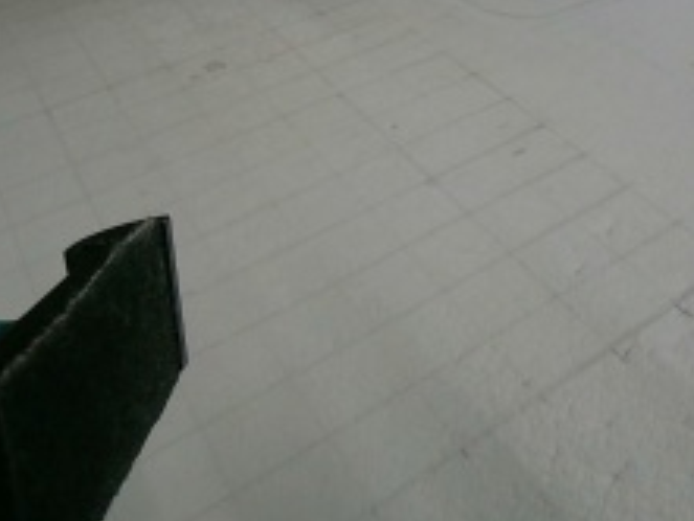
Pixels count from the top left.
the point at [89, 164] vs the point at [541, 20] nearer camera = point at [89, 164]
the point at [23, 519] vs the point at [350, 161] nearer camera = point at [23, 519]
the point at [387, 368] vs the point at [42, 67] nearer camera = point at [387, 368]
the point at [265, 76] z-depth (cm) = 26
spatial distance the point at [541, 20] to the point at [23, 519] (cm) = 27
the point at [89, 164] ↔ the point at [42, 67] distance (cm) = 7
